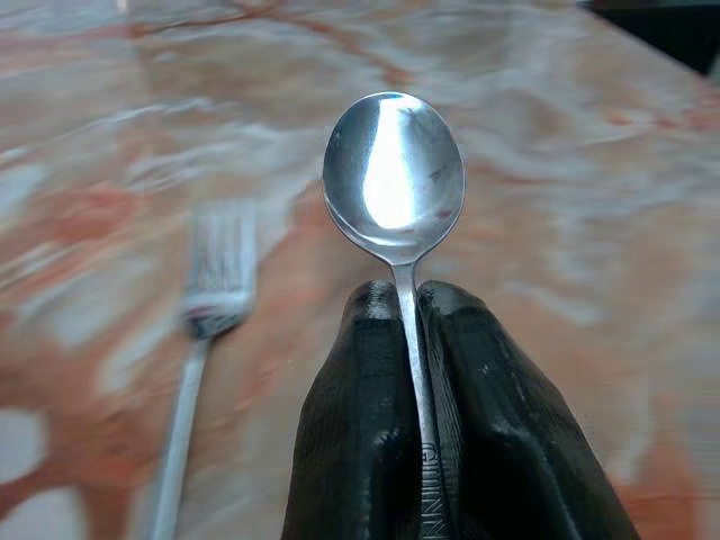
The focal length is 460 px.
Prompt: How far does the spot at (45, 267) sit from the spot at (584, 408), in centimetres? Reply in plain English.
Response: About 18.7 cm.

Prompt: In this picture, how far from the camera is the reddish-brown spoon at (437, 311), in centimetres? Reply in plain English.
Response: I can't find the reddish-brown spoon in this picture.

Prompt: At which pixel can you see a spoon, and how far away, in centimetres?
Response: (395, 180), 12.3 cm

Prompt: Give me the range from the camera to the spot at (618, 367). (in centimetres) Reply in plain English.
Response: Somewhere near 13.1 cm.

